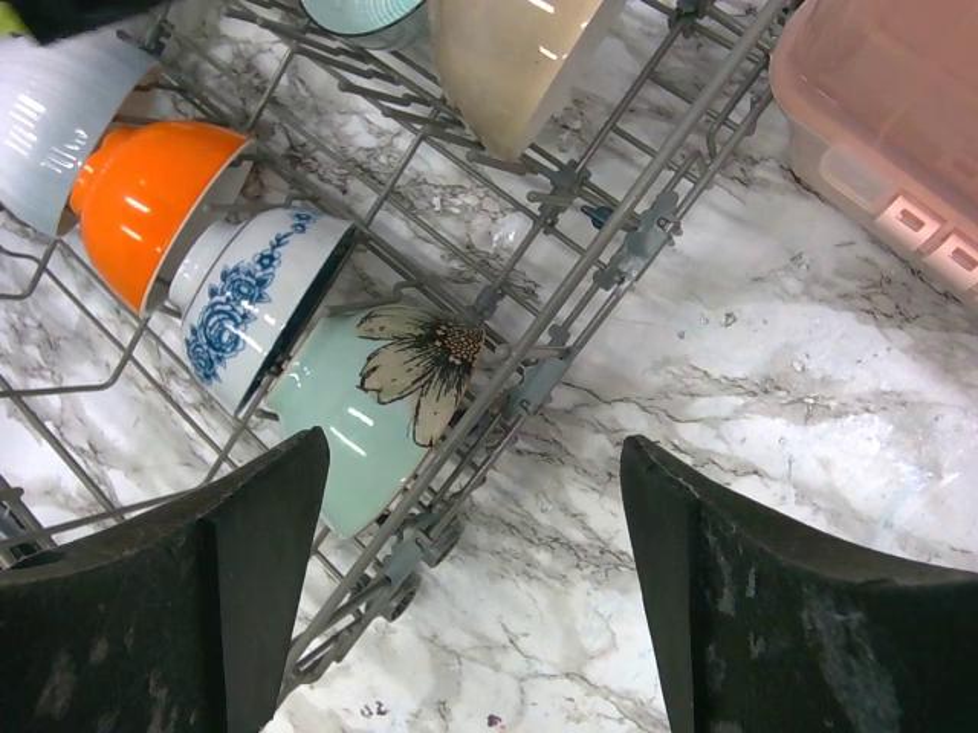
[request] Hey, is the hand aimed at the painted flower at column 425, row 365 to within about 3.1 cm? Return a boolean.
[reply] false
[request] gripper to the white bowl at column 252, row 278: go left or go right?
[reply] left
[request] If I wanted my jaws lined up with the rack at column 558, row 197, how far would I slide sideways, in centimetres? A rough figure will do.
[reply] right: 4 cm
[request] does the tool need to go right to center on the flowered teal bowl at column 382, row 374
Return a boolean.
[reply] false
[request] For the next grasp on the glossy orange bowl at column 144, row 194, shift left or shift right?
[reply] left
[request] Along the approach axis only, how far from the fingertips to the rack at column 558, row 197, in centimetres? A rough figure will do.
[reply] 18 cm
